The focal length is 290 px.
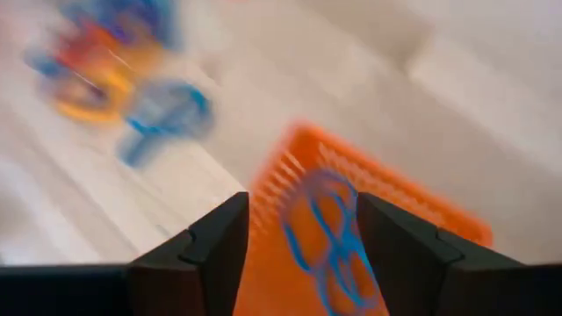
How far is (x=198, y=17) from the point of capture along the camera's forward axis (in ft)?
0.823

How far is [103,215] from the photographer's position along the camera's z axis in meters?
0.232

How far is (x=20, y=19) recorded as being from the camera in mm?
282

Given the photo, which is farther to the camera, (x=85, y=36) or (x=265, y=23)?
(x=85, y=36)

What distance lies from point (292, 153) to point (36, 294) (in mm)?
189

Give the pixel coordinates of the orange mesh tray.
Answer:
(411, 195)

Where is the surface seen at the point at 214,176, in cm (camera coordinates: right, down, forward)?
(-5.1, 1.6, 22.3)

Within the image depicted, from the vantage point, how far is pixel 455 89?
0.209 metres

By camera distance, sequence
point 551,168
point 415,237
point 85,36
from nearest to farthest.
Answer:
point 415,237 < point 551,168 < point 85,36

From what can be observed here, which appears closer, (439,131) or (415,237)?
(415,237)

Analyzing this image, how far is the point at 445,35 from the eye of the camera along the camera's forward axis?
21.7cm

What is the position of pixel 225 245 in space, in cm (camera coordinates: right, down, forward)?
(-1.4, 2.3, 7.4)

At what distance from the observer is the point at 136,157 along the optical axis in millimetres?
236

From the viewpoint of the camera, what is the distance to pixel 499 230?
0.190 m

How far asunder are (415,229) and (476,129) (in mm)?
172

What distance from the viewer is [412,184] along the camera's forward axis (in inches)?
7.95

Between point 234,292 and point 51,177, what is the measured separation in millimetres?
246

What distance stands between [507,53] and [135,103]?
0.297 m
